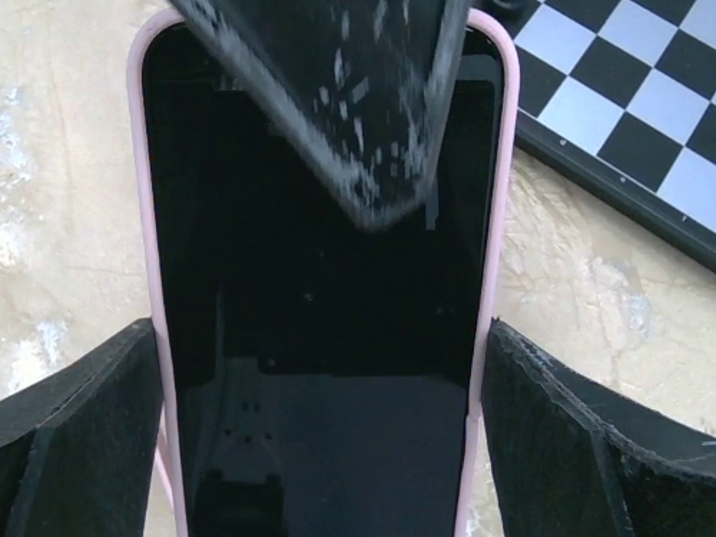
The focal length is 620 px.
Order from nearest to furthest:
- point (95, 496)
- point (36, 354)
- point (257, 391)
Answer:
point (95, 496), point (257, 391), point (36, 354)

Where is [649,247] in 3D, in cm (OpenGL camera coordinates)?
(15.3, 1.1, -33.3)

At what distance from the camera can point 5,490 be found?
7.2 centimetres

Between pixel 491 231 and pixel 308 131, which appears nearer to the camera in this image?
pixel 308 131

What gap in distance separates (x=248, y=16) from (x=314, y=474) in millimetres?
112

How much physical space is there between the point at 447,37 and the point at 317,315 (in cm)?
6.7

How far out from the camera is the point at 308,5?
0.265ft

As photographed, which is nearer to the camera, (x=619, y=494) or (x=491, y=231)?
(x=619, y=494)

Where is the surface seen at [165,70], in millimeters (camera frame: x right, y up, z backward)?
(-36, 37, -114)

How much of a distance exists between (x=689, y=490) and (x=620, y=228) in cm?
29.3

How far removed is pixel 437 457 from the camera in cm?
15.2

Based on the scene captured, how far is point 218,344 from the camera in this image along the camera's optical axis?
0.448 ft

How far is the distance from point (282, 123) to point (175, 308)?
0.059 metres

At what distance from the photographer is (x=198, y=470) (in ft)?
0.493

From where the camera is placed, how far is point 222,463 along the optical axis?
15.0cm

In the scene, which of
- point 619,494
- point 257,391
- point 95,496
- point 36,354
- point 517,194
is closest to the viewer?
point 619,494

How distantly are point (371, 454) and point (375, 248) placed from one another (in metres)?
0.054

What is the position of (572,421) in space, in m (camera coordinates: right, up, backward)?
(0.031, -0.022, -0.091)

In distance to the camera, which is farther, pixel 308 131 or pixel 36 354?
pixel 36 354

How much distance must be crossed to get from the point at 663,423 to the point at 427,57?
6.1 centimetres

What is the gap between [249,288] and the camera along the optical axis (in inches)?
5.18

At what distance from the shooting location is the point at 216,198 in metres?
0.124

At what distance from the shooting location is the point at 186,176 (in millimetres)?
122
